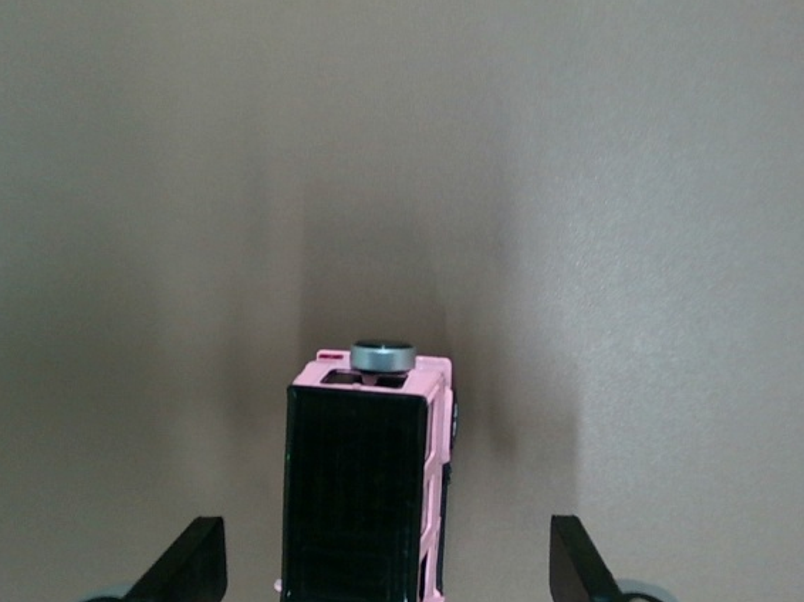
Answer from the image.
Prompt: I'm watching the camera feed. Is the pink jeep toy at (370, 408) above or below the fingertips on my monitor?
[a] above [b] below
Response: a

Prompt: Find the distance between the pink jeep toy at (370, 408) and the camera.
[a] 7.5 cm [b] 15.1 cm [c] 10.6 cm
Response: b

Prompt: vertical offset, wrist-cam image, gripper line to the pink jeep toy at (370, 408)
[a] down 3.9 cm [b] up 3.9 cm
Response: b

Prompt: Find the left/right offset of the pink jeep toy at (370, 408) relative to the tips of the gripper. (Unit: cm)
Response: left 0.4 cm

